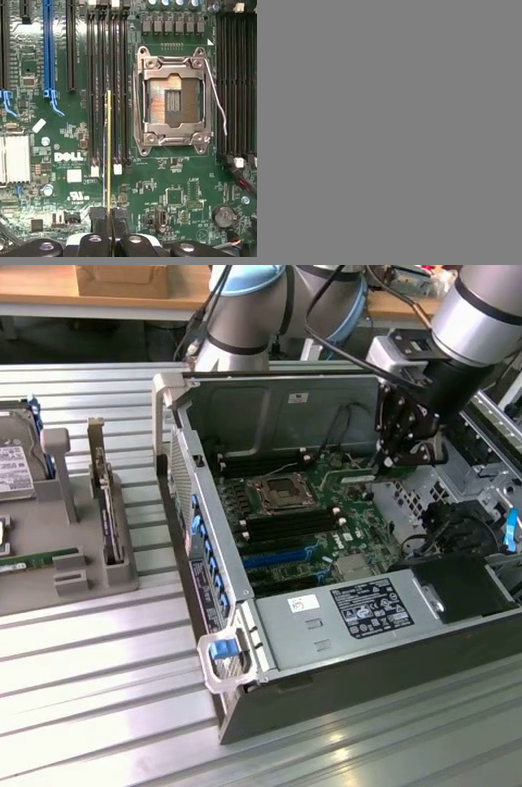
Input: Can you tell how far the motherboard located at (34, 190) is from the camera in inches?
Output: Roughly 10.6 inches
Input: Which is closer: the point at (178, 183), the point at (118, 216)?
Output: The point at (118, 216)
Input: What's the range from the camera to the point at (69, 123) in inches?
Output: Roughly 10.7 inches
